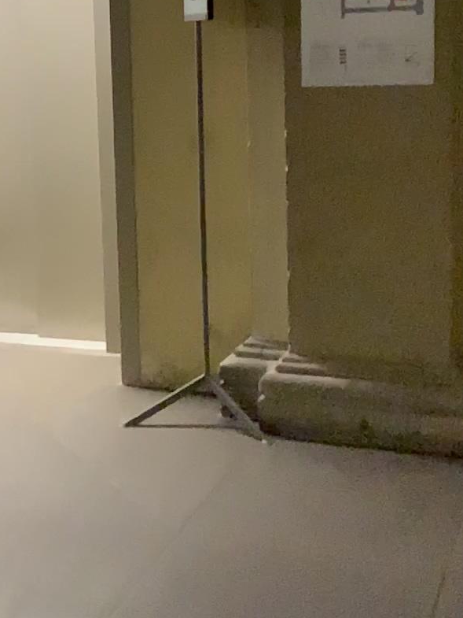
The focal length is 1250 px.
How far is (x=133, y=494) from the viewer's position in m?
3.81

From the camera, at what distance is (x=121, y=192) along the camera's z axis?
15.7 feet

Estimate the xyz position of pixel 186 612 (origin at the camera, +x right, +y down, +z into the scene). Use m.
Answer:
(-0.11, 0.72, 3.09)

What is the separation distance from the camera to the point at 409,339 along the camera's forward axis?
426cm

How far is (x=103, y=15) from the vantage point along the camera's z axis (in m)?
4.63

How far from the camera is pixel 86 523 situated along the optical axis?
3.60 m

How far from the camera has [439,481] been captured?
12.9 feet

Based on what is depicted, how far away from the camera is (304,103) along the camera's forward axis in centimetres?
415

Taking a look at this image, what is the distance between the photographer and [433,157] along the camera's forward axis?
4.13 m

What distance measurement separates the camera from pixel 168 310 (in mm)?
4780
